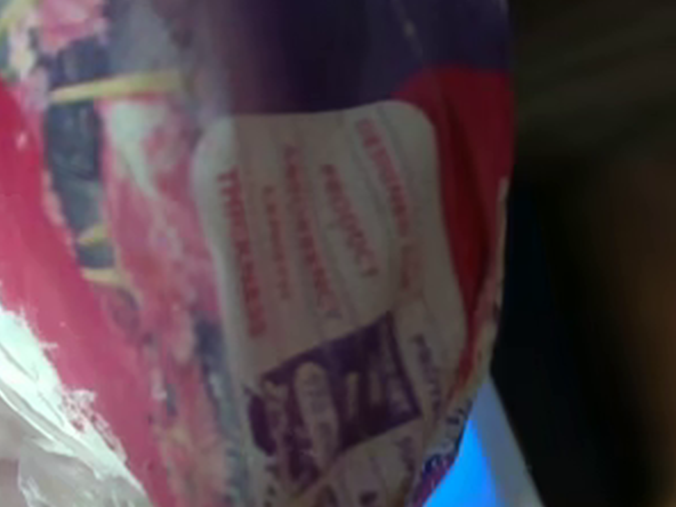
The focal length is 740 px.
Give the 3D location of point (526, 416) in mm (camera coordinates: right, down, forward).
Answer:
(42, 38, 176)

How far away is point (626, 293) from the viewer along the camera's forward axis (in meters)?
0.176

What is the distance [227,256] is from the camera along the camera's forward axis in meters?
0.067

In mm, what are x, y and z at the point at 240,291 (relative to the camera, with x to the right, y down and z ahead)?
(-9, 3, 67)

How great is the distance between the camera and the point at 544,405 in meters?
0.178

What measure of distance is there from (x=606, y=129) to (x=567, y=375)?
5.8 cm

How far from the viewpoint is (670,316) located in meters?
0.170

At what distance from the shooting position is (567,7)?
0.191m

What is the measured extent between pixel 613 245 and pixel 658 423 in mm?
40

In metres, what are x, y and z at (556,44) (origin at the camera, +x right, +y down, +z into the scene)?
(0.052, -0.051, 0.192)

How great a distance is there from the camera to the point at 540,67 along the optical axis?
7.63 inches

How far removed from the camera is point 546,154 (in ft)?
0.626

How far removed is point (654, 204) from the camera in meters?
0.175

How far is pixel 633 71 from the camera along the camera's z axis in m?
0.179
